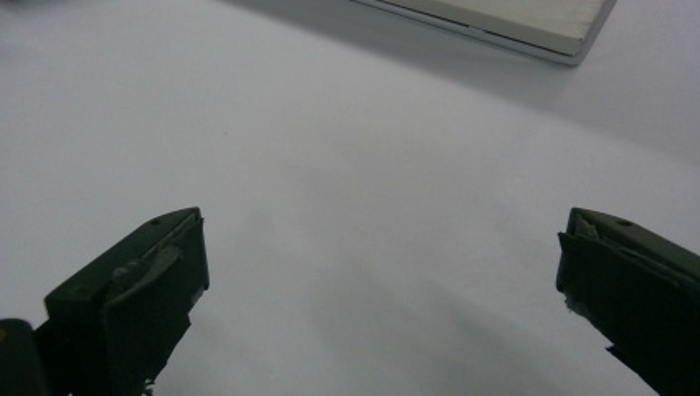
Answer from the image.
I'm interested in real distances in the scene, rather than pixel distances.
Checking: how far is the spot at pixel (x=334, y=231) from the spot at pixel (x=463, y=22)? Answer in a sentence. The spot at pixel (x=334, y=231) and the spot at pixel (x=463, y=22) are 15.5 centimetres apart.
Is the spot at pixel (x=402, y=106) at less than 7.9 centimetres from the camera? No
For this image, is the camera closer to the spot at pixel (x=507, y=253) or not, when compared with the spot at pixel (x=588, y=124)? Yes
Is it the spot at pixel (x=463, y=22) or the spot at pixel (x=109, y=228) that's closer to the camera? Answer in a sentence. Of the spot at pixel (x=463, y=22) and the spot at pixel (x=109, y=228), nearest the camera position is the spot at pixel (x=109, y=228).
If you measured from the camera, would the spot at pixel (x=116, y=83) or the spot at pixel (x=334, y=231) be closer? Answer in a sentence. Comparing the spot at pixel (x=116, y=83) with the spot at pixel (x=334, y=231), the nearer to the camera is the spot at pixel (x=334, y=231).
